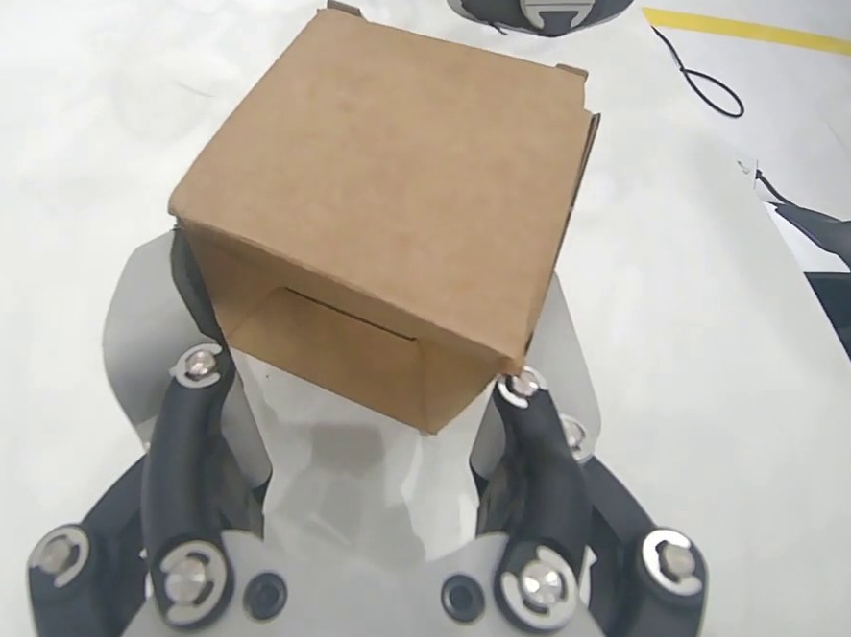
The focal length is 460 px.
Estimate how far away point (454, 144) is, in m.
0.11
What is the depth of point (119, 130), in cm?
19.9
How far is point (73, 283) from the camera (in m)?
0.16
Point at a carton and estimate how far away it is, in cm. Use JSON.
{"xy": [386, 191], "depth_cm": 10.0}
